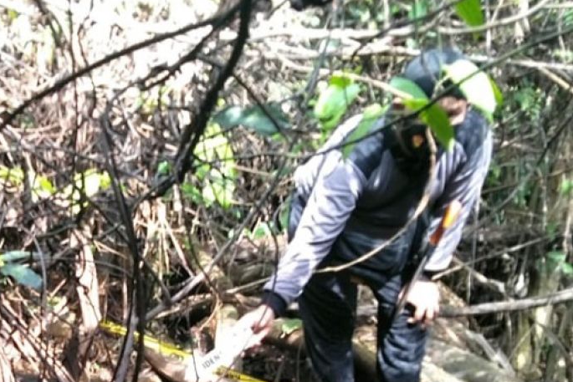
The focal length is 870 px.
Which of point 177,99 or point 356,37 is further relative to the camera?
point 177,99

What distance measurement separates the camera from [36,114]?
384cm

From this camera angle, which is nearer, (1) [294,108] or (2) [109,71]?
(1) [294,108]

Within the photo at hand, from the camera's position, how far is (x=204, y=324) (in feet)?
15.4

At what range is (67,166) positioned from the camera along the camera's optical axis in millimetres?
3505

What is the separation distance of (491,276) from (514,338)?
528 mm

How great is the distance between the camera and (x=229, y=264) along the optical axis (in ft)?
15.8

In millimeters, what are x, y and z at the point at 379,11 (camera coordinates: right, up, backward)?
(466, 907, -4460)

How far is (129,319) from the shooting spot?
7.38 ft

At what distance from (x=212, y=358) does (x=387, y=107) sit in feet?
6.88

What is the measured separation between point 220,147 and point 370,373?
160 cm

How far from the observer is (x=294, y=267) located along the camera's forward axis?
140 inches

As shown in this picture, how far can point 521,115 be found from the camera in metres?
4.94

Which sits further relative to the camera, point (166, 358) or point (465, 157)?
point (166, 358)

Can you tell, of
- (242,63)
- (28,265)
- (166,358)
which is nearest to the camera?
(28,265)

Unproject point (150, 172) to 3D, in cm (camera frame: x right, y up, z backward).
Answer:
(-54, 7, -342)

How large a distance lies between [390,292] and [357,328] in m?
1.10

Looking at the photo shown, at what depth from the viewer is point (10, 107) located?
3.82m

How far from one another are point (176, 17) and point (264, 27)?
54cm

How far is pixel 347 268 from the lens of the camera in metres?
3.83

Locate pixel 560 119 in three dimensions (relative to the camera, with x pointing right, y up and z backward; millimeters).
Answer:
(1410, 369, -4601)

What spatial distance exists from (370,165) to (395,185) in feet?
0.49

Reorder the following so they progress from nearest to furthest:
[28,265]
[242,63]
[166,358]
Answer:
[28,265] < [242,63] < [166,358]
